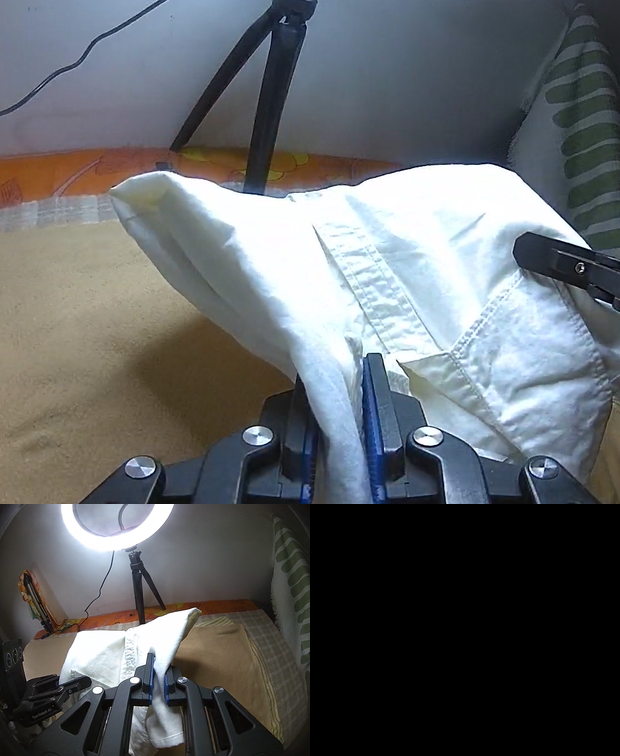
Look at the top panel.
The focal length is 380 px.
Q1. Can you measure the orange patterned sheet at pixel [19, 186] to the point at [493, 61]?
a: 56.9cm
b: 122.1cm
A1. a: 56.9cm

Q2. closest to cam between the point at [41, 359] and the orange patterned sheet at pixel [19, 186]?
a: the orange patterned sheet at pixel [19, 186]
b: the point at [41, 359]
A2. b: the point at [41, 359]

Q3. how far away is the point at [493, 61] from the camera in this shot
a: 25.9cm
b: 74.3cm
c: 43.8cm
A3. c: 43.8cm

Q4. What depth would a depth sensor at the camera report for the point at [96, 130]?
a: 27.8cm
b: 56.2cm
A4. a: 27.8cm

